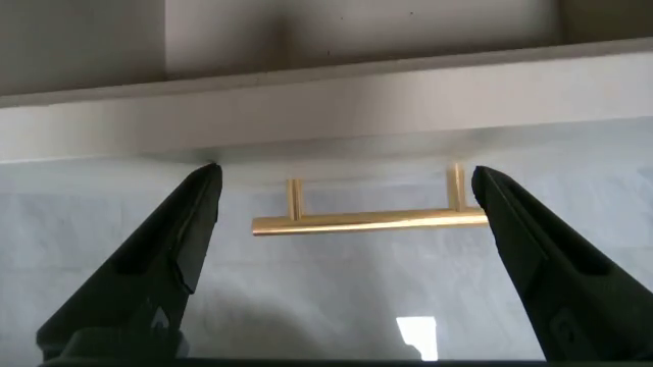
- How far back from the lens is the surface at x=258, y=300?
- 477 mm.
